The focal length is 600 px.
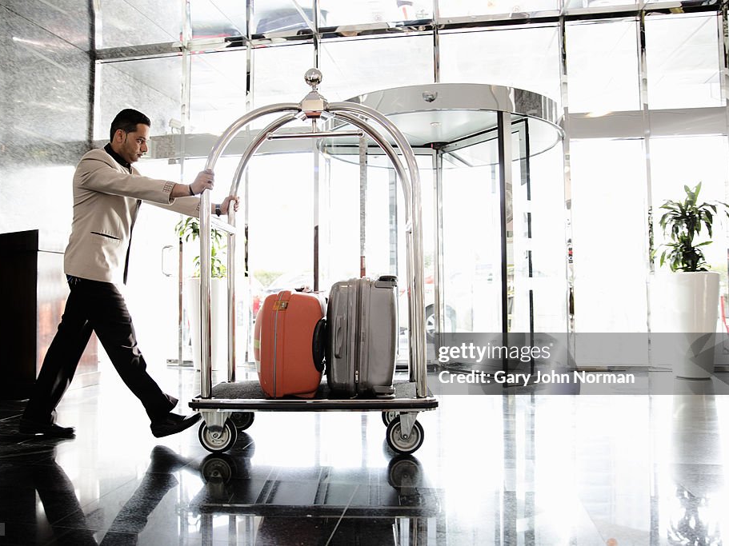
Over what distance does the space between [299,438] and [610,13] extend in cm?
563

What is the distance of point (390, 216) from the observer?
5435 millimetres

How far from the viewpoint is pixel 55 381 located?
2.77 meters

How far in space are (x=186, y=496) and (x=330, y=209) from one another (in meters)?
4.16

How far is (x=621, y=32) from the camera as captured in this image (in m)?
6.27

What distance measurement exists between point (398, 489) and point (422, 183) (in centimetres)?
384

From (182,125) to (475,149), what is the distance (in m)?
3.44

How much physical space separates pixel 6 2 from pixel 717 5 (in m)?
6.81

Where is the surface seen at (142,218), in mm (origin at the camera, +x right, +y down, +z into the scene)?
(-2577, -631, 6878)

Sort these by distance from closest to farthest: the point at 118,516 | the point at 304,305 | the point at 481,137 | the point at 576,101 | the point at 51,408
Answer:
the point at 118,516, the point at 304,305, the point at 51,408, the point at 481,137, the point at 576,101

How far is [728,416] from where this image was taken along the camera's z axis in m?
3.30

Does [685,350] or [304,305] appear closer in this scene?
[304,305]

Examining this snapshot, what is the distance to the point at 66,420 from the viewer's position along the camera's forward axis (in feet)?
10.3

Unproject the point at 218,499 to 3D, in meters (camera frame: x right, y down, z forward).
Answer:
(-0.45, 0.69, 1.81)

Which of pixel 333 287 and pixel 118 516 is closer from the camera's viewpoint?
pixel 118 516

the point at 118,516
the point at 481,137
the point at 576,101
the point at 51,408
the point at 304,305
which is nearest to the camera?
the point at 118,516

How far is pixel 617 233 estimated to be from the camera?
240 inches

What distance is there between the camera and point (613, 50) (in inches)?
247

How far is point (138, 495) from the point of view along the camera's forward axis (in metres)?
1.86

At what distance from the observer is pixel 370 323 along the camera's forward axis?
7.43ft

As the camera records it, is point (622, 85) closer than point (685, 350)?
No

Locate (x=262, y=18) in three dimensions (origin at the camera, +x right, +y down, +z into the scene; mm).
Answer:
(-1125, -2814, 6606)

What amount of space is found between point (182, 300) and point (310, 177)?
2.01 meters
